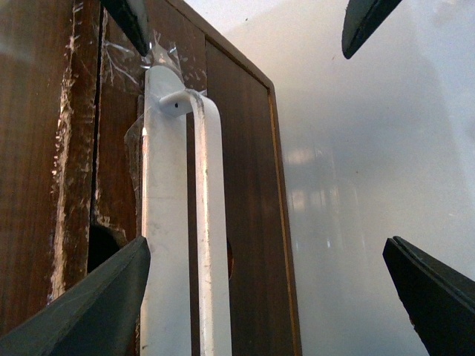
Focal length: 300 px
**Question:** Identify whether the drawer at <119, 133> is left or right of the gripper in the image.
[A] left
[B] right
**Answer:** A

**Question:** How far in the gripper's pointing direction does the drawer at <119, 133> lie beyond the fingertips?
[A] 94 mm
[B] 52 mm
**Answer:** B

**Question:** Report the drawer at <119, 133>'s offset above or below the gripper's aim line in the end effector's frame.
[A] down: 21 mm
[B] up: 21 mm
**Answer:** B

